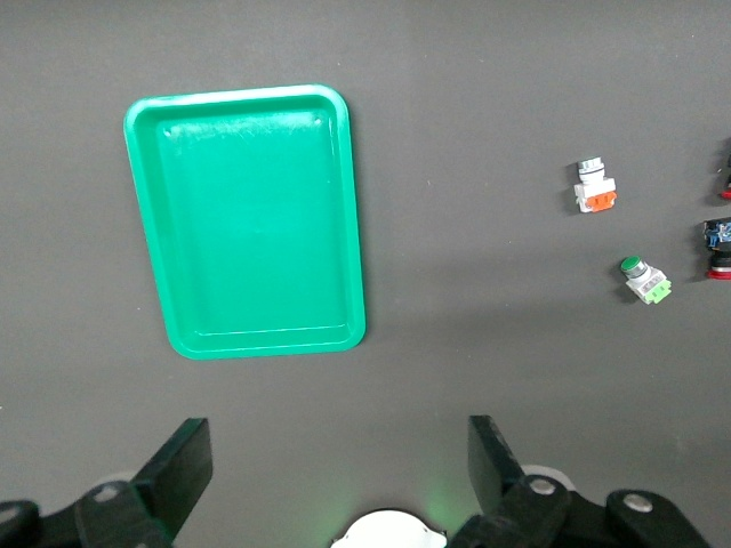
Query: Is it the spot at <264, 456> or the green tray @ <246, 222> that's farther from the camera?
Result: the spot at <264, 456>
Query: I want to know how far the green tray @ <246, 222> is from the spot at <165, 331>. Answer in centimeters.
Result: approximately 19.8 centimeters
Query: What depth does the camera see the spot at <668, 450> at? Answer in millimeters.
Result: approximately 661 millimeters
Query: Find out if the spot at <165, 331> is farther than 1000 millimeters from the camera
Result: no
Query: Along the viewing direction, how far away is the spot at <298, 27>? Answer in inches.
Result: approximately 20.0 inches
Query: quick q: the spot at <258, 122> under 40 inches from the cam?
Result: yes
